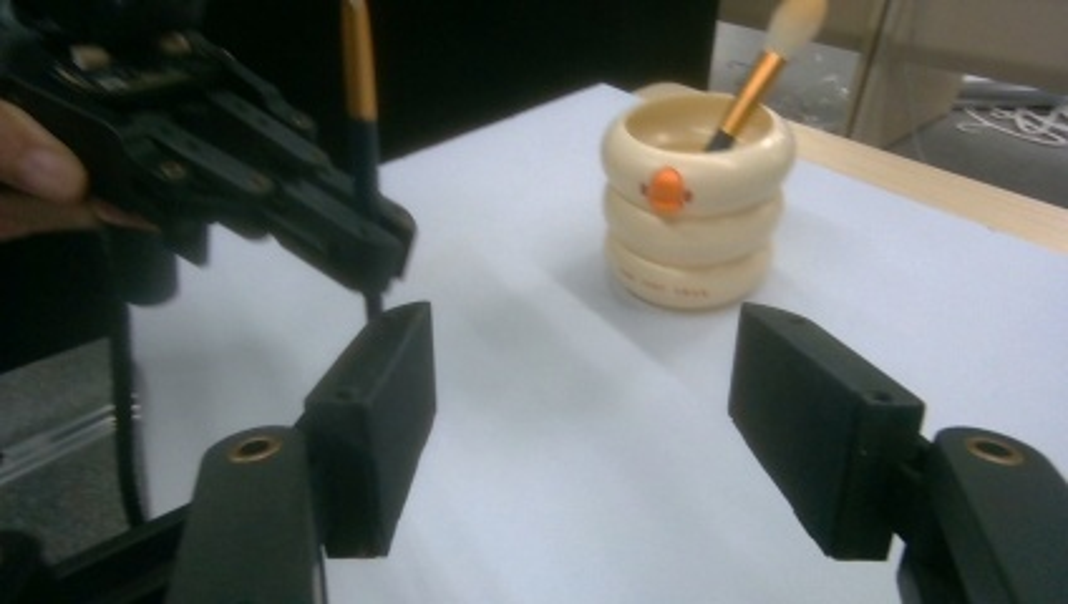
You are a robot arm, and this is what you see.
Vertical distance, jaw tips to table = 15 cm
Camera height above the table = 23 cm
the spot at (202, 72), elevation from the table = 17 cm
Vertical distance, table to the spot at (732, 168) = 9 cm
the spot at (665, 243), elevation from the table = 5 cm
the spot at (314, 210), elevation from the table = 14 cm
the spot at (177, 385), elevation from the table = 0 cm
